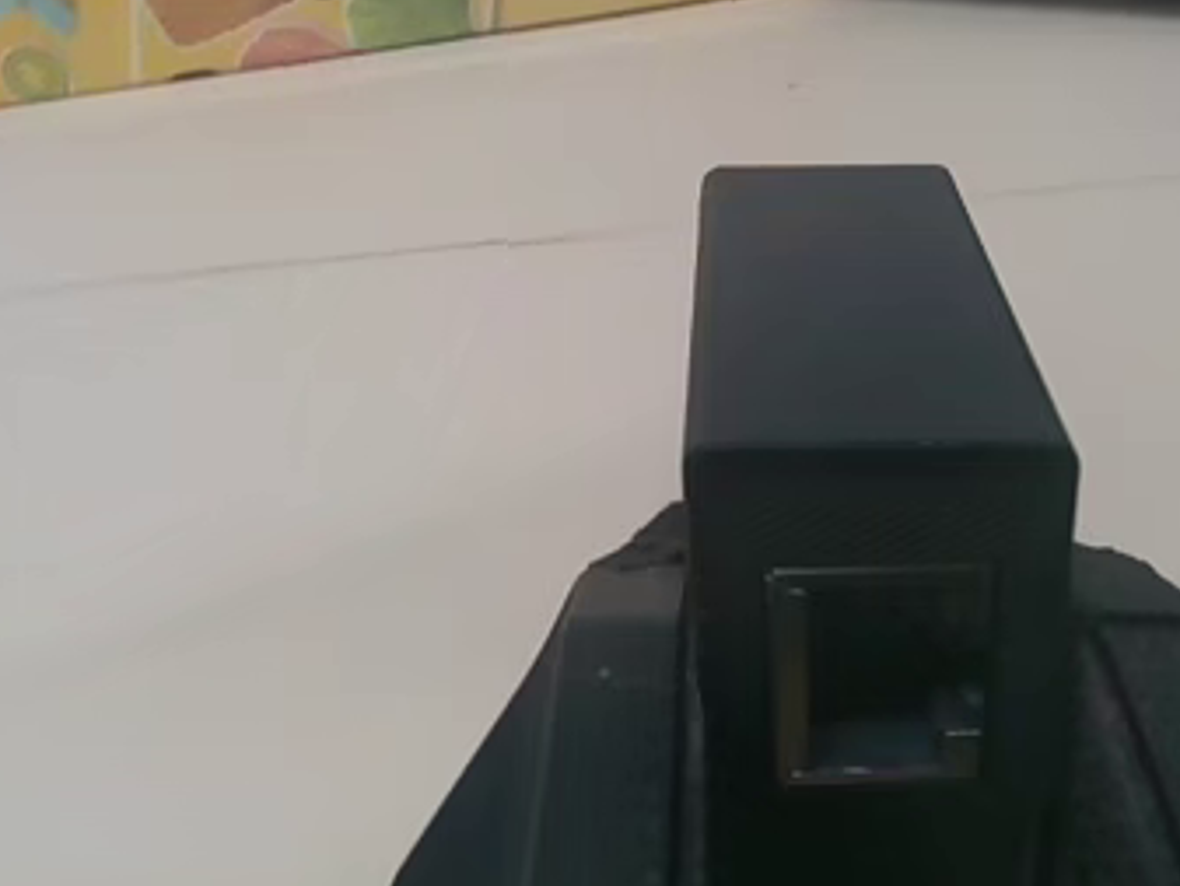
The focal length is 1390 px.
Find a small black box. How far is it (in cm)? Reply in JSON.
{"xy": [877, 443], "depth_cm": 6.8}
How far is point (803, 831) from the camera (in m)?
0.075
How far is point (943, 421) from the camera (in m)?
0.070
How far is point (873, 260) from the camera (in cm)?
9.0
